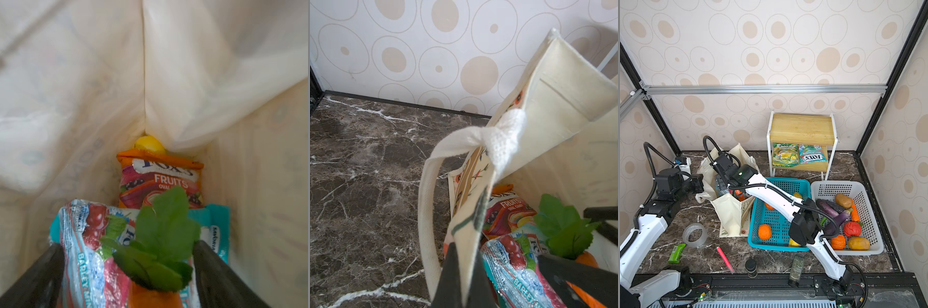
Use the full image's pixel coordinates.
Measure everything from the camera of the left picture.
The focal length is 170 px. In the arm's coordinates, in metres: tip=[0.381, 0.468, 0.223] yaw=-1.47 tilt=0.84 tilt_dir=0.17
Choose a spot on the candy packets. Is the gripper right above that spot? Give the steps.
Candy packets: at (92, 256)
Going straight down, the gripper lands at: (131, 242)
Gap right in the picture ≈ -0.031 m
Gap up in the picture ≈ -0.009 m
Picture right, in the arm's axes = (cos(yaw), sin(yaw)) = (cos(-1.47), sin(-1.47)) = (0.101, -0.995)
Picture up, in the arm's axes = (-sin(yaw), cos(yaw)) = (0.995, 0.101)
Move = gap right × picture right + gap up × picture up = -0.031 × (0.101, -0.995) + (-0.009) × (0.995, 0.101) = (-0.012, 0.030) m
Target = tip + move = (0.381, 0.468) + (-0.012, 0.030) = (0.369, 0.498) m
Distance to move = √((-0.012)² + 0.030²) = 0.032 m
Lined up (within 0.02 m)? 0.032 ≥ 0.02, so no
